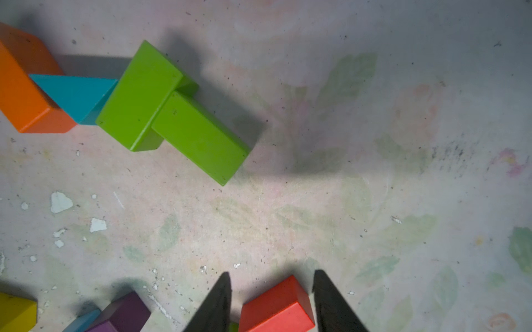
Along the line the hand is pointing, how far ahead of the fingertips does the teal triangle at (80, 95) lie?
0.064 m in the pointing direction.
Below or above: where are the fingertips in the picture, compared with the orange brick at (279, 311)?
In the picture, the fingertips are above the orange brick at (279, 311).
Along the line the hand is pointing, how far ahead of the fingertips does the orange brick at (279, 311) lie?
0.025 m in the pointing direction.
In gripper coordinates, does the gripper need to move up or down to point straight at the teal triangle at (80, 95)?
The gripper should go up.
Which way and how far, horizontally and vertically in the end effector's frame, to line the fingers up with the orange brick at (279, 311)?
It's 0.009 m to the right and 0.077 m down.
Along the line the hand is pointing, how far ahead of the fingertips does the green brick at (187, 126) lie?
0.060 m in the pointing direction.
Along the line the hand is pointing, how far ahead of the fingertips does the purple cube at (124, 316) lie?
0.029 m in the pointing direction.
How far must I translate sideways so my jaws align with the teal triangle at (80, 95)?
It comes to 0.122 m to the left.
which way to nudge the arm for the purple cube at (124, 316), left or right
Should be left.
